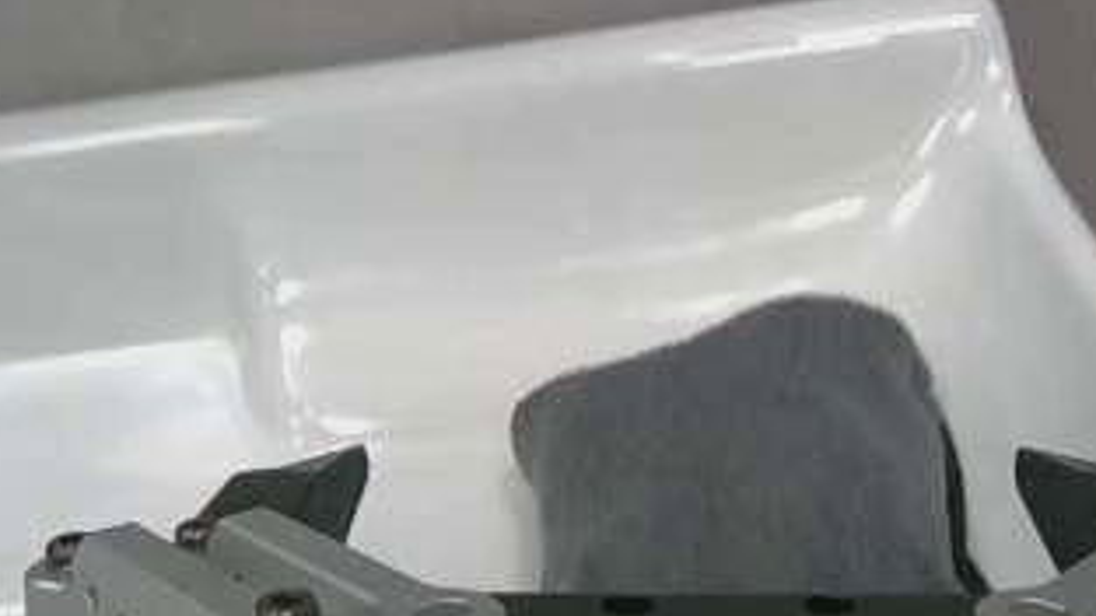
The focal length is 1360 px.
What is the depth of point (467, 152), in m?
0.369
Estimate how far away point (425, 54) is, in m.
0.388
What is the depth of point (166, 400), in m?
0.370
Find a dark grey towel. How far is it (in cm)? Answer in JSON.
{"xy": [758, 456], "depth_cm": 26.3}
